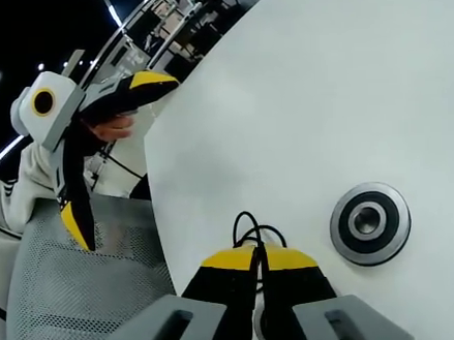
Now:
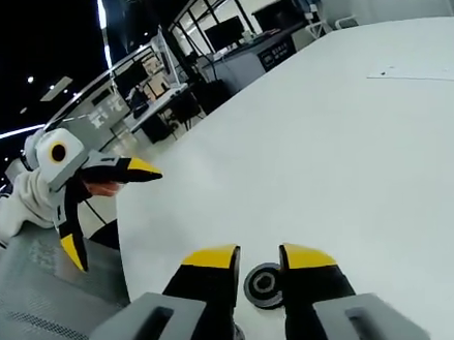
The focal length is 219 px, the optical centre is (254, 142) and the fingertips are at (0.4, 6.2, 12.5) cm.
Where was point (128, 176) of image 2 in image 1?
[134, 98]
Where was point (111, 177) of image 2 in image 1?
[115, 108]
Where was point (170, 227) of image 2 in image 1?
[202, 158]
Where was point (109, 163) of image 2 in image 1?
[108, 92]
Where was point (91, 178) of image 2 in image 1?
[95, 119]
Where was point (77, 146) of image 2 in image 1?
[67, 86]
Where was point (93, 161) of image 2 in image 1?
[91, 97]
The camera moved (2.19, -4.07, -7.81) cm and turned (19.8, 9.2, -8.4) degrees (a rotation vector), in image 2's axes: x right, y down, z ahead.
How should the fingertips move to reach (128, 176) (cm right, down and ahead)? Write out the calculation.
Match in image 1: (134, 98)
Lens distortion: too large to triangulate
Depth by eye ≈ 24.3 cm
Right of the camera ≈ -16.0 cm
Down from the camera ≈ 4.4 cm
Offset = (right, down, depth) − fingertips = (-16.0, 4.4, 24.3) − (0.4, 6.2, 12.5) = (-16.4, -1.8, 11.8) cm
Between the fingers? no
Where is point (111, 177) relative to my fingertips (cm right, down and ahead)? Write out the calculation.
Match in image 1: (115, 108)
Lens distortion: too large to triangulate
Depth by eye ≈ 24.5 cm
Right of the camera ≈ -19.2 cm
Down from the camera ≈ 4.7 cm
Offset = (right, down, depth) − fingertips = (-19.2, 4.7, 24.5) − (0.4, 6.2, 12.5) = (-19.6, -1.5, 12.0) cm
Between the fingers? no
